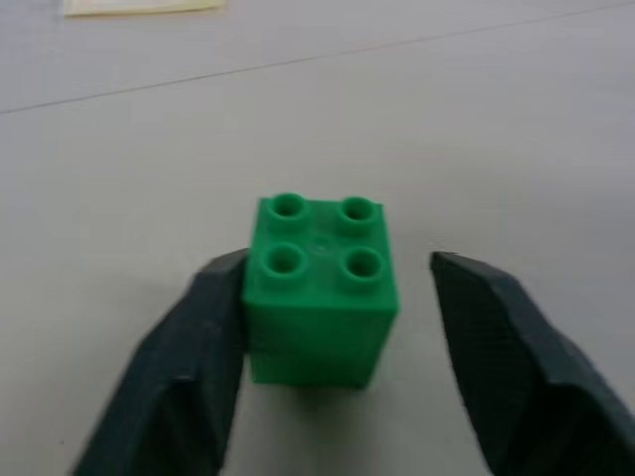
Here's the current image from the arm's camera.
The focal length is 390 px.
Measured across, the green cube comes to 3.2 centimeters.
A ruler laid along the green cube would read about 4.6 centimeters.
The green cube lies at roughly 7.8 centimeters from the camera.
